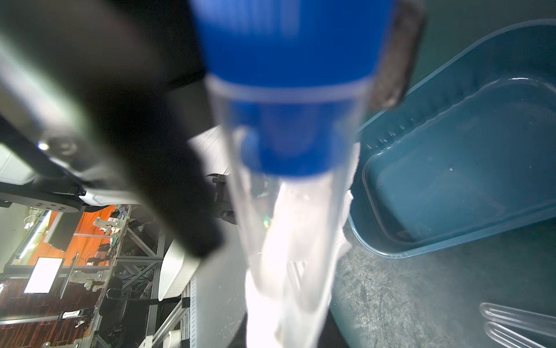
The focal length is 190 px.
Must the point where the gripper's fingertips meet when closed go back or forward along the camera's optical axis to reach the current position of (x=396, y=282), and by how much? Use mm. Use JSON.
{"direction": "forward", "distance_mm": 153}

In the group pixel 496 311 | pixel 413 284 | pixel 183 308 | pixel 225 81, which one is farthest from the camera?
pixel 183 308

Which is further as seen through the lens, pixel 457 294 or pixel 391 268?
pixel 391 268

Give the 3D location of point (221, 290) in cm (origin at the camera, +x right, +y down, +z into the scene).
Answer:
(-17.1, 30.7, 53.3)

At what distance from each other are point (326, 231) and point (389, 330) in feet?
0.86

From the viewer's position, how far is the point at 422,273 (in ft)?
0.76

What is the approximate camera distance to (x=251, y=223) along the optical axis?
0.218ft

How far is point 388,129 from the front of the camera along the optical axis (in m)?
0.28

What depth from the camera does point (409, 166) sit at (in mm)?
276

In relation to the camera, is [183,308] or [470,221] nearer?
[470,221]

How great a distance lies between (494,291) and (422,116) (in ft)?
0.64

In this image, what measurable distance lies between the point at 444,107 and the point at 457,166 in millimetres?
75

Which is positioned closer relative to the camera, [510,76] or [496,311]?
[496,311]

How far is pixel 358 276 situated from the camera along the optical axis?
28.4 cm

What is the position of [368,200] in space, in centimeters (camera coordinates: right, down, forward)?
(13.1, 4.4, 29.9)

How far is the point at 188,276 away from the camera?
66.0cm

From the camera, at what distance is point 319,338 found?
6.4 centimetres

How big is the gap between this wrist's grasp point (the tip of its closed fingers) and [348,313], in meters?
0.25

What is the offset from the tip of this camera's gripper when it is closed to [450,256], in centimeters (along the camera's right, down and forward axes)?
(18.8, 4.0, 12.4)

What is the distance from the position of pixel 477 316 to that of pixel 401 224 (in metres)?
0.10

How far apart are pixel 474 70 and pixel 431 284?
0.23 meters

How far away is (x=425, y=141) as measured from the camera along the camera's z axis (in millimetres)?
271

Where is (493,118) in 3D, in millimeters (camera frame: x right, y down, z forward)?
(244, -56, 226)

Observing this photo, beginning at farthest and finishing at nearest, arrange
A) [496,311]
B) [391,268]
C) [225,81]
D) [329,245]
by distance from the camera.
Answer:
[391,268] → [496,311] → [329,245] → [225,81]

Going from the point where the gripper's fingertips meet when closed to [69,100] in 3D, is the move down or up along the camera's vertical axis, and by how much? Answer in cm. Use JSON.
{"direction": "up", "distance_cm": 6.4}

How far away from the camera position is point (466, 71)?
22.0 cm

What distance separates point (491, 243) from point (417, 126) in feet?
0.50
